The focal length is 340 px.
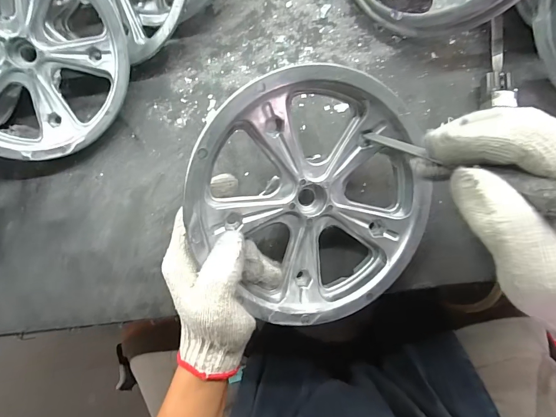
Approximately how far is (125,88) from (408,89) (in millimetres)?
305

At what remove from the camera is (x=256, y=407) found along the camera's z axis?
0.427 metres

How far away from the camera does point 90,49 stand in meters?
0.371

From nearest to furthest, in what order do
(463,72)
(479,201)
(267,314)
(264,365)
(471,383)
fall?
(479,201) < (267,314) < (463,72) < (471,383) < (264,365)

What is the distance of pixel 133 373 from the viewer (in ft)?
1.570

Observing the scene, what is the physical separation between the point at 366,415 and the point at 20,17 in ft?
1.893

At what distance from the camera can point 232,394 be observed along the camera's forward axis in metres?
0.435

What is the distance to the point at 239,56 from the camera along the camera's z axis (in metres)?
0.398

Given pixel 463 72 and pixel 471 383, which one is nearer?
pixel 463 72

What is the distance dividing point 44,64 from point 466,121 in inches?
16.27

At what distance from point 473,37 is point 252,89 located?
0.274m

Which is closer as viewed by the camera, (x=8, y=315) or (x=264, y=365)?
(x=8, y=315)

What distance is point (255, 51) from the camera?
1.301ft

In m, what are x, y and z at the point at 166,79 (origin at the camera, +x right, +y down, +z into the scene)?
(-0.130, -0.151, 0.404)

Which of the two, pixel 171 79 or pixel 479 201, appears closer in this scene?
pixel 479 201

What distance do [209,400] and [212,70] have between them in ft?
1.120

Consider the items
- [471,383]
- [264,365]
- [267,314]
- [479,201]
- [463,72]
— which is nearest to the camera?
[479,201]

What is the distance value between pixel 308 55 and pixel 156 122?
0.190m

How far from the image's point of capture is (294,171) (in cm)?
29.9

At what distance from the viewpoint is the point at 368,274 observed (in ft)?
1.093

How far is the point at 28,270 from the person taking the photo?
38.8 centimetres

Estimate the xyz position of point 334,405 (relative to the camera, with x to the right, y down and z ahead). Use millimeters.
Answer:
(71, 245, 430)

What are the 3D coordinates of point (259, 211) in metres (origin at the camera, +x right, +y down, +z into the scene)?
(-0.016, 0.003, 0.299)
